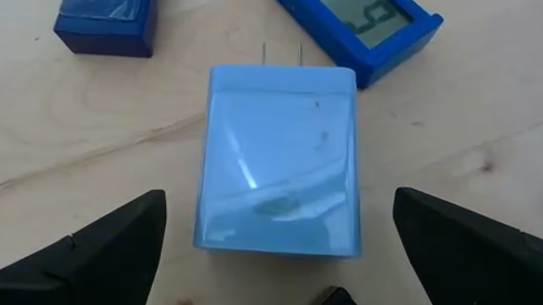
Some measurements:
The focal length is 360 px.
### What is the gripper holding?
The gripper isn't holding anything.

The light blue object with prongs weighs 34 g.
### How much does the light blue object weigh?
The light blue object weighs 34 g.

### What depth does the camera see point (x=23, y=235) at? In cm, please.
12.8

### How do the light blue plug block located at (x=278, y=161) and point (x=411, y=123) compare, which is closer to the camera?
light blue plug block located at (x=278, y=161)

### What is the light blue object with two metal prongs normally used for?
It plugs into a wall outlet to supply power, usually for charging devices.

### Assess if point (x=139, y=225) is at a larger distance from the camera than point (x=236, y=161).
no

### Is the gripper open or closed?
It is open.

